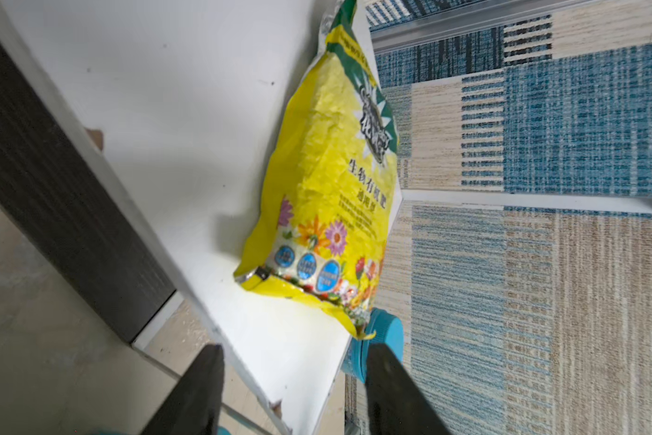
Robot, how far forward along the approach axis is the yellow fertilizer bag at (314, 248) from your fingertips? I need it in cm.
3.4 centimeters
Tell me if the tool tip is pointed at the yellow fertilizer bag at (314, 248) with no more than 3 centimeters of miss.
yep
